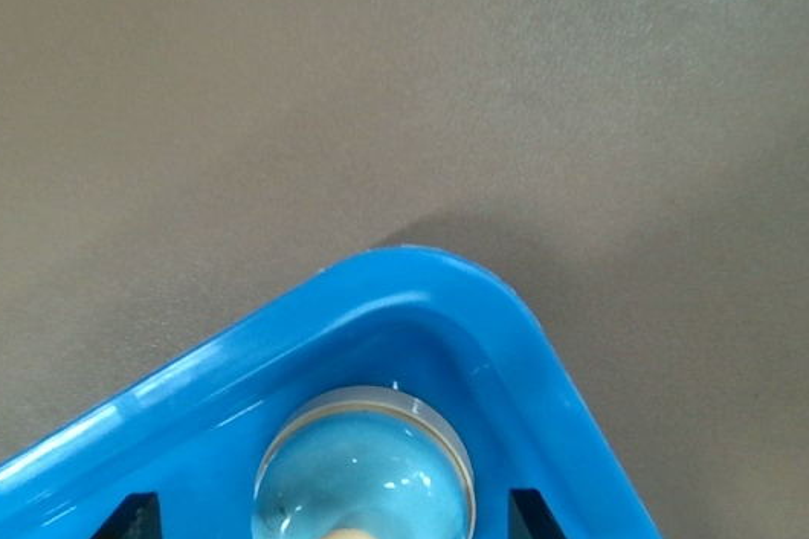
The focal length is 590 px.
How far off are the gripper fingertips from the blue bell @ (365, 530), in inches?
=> 1
